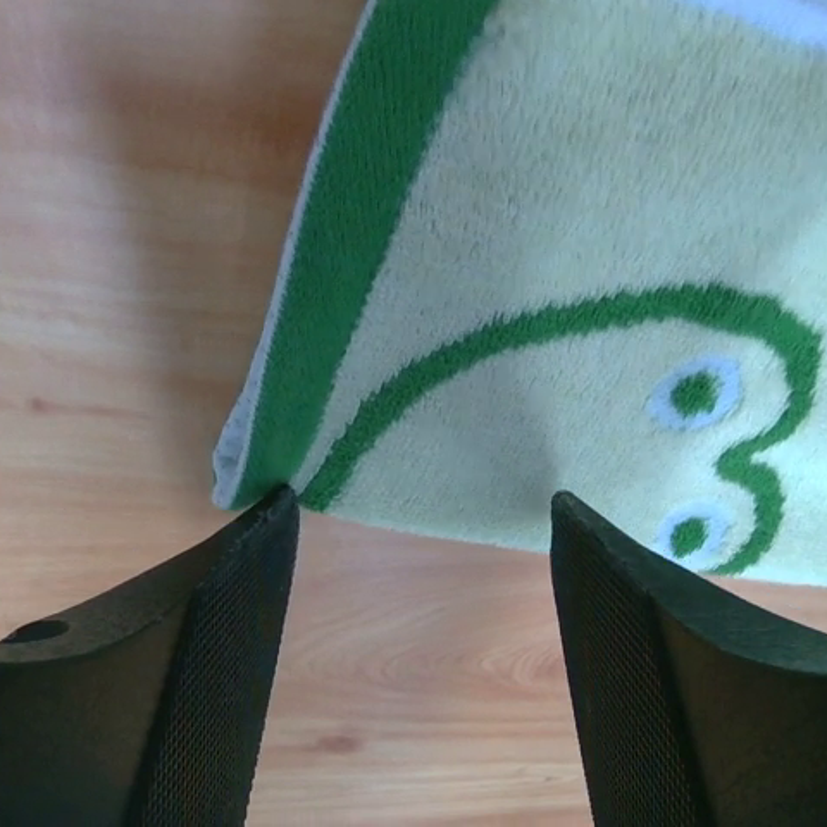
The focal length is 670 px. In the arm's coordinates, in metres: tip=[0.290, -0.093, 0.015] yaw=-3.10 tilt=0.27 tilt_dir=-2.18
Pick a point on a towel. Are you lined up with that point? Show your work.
Towel: pixel (628, 254)
Where the gripper would land: (418, 496)
Offset right in the picture: about 0.038 m
Offset up in the picture: about 0.056 m
Picture right, in the arm's axes = (cos(yaw), sin(yaw)) = (cos(-3.10), sin(-3.10)) = (-0.999, -0.042)
Picture up, in the arm's axes = (-sin(yaw), cos(yaw)) = (0.042, -0.999)
Move = offset right * picture right + offset up * picture up = 0.038 * (-0.999, -0.042) + 0.056 * (0.042, -0.999) = (-0.036, -0.058) m
Target = tip + move = (0.290, -0.093) + (-0.036, -0.058) = (0.254, -0.151) m
Length of the move = sqrt((-0.036)^2 + (-0.058)^2) = 0.068 m
Lined up (within 0.02 m)? 0.068 >= 0.02, so no
